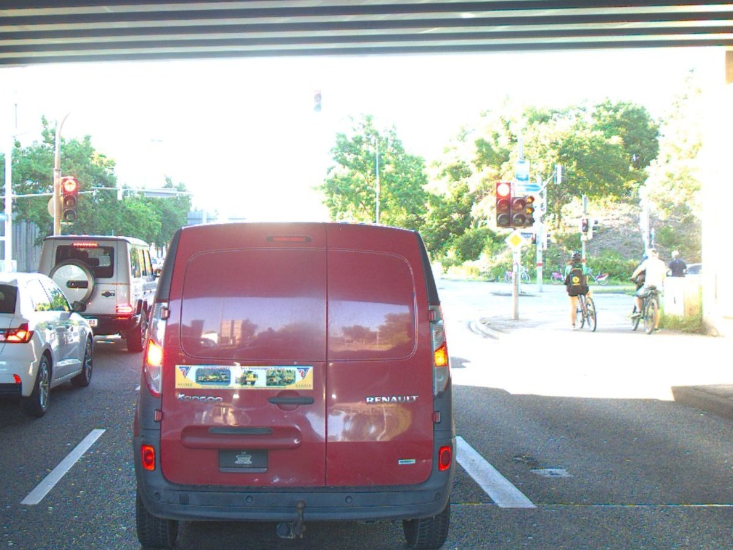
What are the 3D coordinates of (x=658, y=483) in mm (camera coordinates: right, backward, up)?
(2144, -7490, -1461)

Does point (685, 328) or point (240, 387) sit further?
point (685, 328)

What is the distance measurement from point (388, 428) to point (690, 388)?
26.8 feet

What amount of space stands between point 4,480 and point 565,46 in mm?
14301

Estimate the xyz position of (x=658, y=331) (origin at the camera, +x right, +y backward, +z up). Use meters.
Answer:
(5.89, -20.63, -1.09)

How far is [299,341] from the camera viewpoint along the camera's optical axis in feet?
16.5

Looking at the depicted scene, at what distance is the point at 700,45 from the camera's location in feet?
60.4

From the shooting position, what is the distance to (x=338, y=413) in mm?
5053

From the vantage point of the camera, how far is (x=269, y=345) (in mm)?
5032

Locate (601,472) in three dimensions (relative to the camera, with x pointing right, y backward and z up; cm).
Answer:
(183, -790, -147)

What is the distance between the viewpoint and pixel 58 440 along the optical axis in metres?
8.67

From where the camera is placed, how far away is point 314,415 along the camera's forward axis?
5.02 meters

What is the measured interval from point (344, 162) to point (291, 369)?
69.6 meters

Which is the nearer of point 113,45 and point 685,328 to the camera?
point 113,45

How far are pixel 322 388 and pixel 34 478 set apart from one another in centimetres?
318

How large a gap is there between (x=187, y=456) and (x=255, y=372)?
54cm

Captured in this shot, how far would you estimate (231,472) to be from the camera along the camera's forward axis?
503cm

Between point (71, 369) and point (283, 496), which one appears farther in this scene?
point (71, 369)

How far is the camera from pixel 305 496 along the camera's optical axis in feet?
16.0

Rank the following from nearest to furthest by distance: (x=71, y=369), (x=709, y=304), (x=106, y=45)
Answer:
(x=71, y=369) < (x=106, y=45) < (x=709, y=304)

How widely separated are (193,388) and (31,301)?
5.66 m

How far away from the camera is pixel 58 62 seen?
62.8ft

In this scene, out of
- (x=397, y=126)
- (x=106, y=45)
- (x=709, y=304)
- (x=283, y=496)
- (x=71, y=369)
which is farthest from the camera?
(x=397, y=126)
